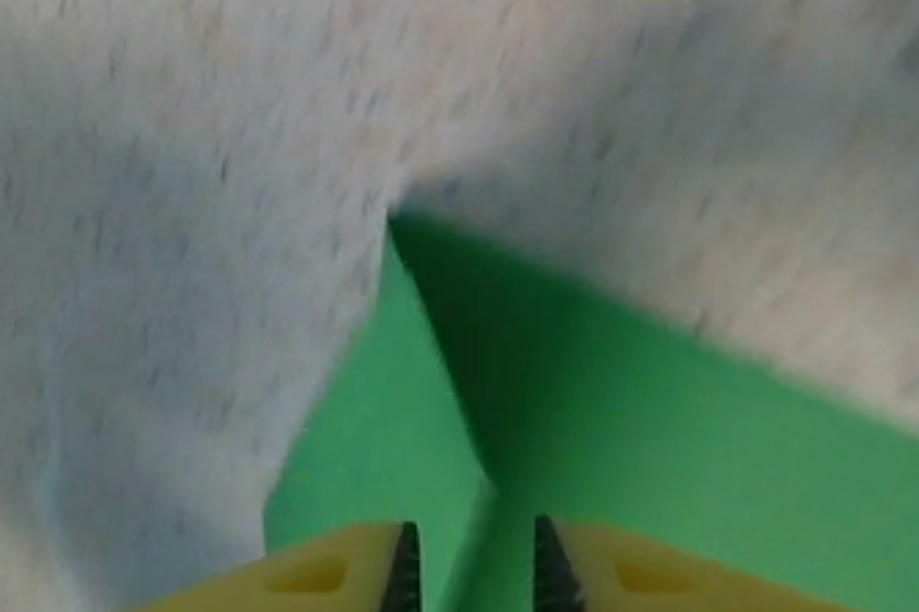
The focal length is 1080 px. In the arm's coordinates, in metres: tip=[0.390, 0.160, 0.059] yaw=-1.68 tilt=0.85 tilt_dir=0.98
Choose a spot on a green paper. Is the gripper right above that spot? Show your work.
Green paper: at (503, 396)
Where the gripper would land: (776, 431)
Error right in the picture ~ -0.045 m
Error up in the picture ~ -0.005 m (as if seen from straight overhead; perspective puts the point's pixel above the landing spot)
Picture right, in the arm's axes = (cos(yaw), sin(yaw)) = (cos(-1.68), sin(-1.68)) = (-0.109, -0.994)
Picture up, in the arm's axes = (-sin(yaw), cos(yaw)) = (0.994, -0.109)
Move = error right * picture right + error up * picture up = -0.045 * (-0.109, -0.994) + (-0.005) * (0.994, -0.109) = (0.000, 0.045) m
Goal = tip + move = (0.390, 0.160) + (0.000, 0.045) = (0.390, 0.205) m
Distance to move = sqrt(0.000**2 + 0.045**2) = 0.045 m
Lined up (within 0.02 m)? 0.045 >= 0.02, so no
